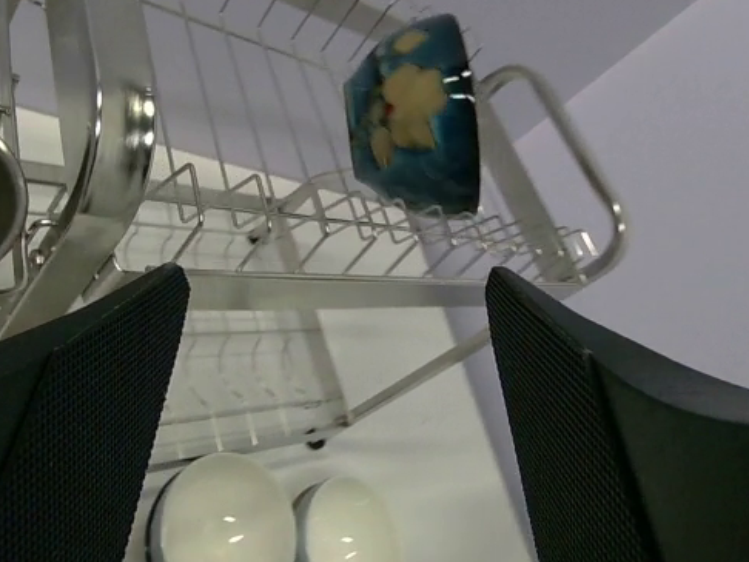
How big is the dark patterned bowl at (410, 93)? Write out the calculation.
True size ~ 10.8 cm
Edge pixels: (403, 29), (420, 211)
Size in pixels = sqrt((420 - 403)**2 + (211 - 29)**2) = 183 px
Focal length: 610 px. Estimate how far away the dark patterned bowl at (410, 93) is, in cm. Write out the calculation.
Distance from the camera = focal length * true size / size in pixels = 610 * 10.8 / 183 = 36.0 cm
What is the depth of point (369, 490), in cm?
57.1
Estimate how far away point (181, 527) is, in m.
0.472
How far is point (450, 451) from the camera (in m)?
0.795
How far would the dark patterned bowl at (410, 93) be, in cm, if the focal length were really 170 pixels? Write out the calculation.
Distance from the camera = focal length * true size / size in pixels = 170 * 10.8 / 183 = 10.0 cm
